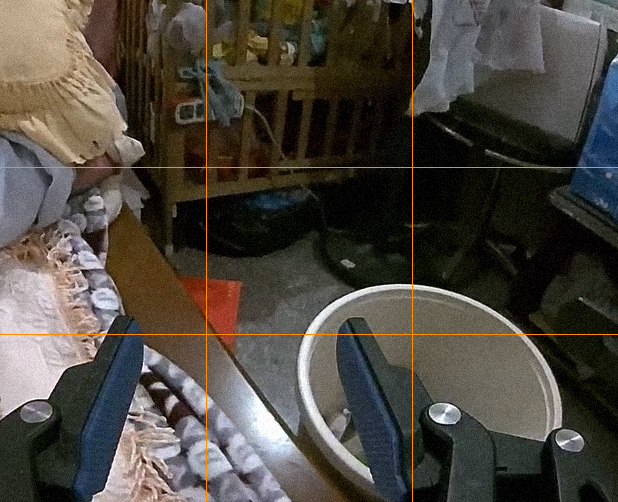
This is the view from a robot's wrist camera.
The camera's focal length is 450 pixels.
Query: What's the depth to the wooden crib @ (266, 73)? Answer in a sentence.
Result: It's roughly 103.0 centimeters from the lens.
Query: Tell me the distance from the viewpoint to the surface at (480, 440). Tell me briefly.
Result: Somewhere near 7.8 centimeters.
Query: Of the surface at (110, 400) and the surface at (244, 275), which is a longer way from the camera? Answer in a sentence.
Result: The farther one is the surface at (244, 275).
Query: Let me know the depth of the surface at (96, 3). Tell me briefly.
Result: Around 118.1 centimeters.
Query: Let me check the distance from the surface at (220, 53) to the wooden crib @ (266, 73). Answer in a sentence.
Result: The distance is about 13.0 centimeters.
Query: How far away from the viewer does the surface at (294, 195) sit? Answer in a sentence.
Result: The depth is 128.1 centimeters.
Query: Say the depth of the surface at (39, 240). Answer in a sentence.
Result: Its depth is about 41.2 centimeters.
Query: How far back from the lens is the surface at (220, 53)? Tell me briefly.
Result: Close to 95.6 centimeters.
